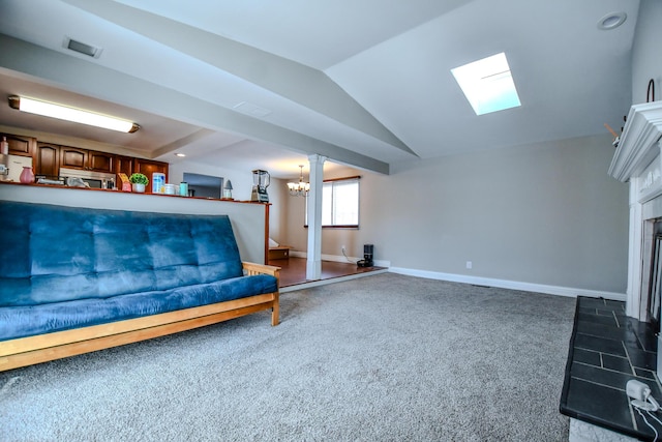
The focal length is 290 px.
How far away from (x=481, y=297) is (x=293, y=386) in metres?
3.27

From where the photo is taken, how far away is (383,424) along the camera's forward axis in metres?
1.40

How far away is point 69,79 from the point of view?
2439 mm

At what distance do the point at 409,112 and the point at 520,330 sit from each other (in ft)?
9.94

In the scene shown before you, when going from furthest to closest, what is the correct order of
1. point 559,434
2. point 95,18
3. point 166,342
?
point 166,342, point 95,18, point 559,434

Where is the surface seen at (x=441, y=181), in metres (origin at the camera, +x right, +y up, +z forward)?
(2.09, 0.75, 5.45)

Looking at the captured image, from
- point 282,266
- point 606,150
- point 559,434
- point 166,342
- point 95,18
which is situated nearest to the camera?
point 559,434

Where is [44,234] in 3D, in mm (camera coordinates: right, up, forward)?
(-2144, -101, 2152)

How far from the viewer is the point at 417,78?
3.40 metres

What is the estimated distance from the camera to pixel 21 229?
208cm

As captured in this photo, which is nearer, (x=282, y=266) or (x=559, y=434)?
(x=559, y=434)

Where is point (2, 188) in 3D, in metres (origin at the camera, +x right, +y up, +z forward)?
(-2.49, 0.24, 2.18)

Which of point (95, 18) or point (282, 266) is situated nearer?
point (95, 18)

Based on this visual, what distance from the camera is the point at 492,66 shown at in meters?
3.64

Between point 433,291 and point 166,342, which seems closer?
point 166,342

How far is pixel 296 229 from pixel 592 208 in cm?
627

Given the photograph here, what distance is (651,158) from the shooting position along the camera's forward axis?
2.00 metres

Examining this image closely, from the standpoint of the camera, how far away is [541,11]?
2453 millimetres

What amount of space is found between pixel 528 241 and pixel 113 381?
5249mm

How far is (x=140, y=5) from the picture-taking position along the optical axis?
2.06 m

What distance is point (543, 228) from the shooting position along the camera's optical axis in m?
4.38

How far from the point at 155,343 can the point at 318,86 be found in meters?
3.05

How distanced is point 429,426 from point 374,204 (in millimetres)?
5302
